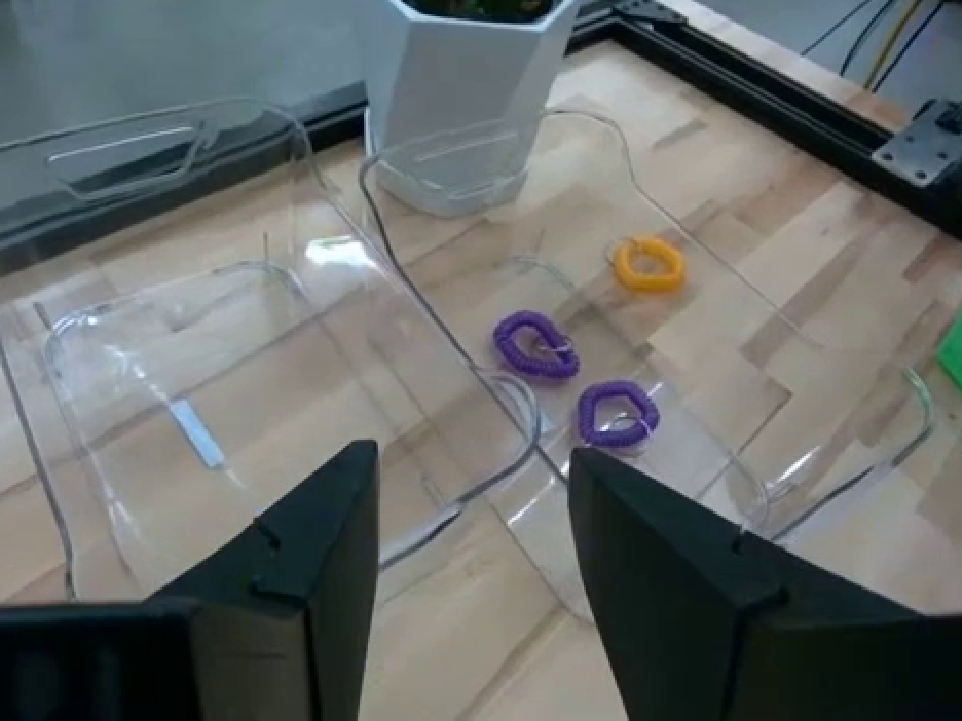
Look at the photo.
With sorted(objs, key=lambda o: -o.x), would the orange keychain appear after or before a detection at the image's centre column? before
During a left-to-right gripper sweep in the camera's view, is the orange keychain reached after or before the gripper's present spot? after
